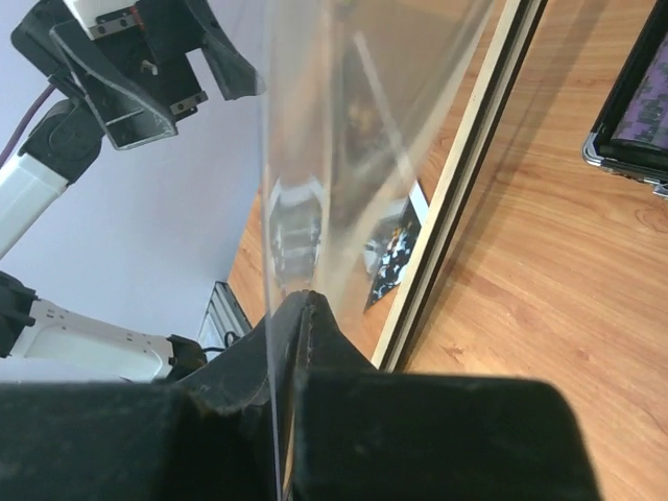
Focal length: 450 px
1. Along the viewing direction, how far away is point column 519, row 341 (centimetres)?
34.3 centimetres
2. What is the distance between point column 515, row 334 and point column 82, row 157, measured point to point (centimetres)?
43.9 centimetres
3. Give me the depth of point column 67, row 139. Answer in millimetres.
432 millimetres
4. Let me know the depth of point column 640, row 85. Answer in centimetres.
26.4 centimetres
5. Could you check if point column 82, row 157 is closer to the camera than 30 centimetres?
no
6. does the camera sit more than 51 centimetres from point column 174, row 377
yes
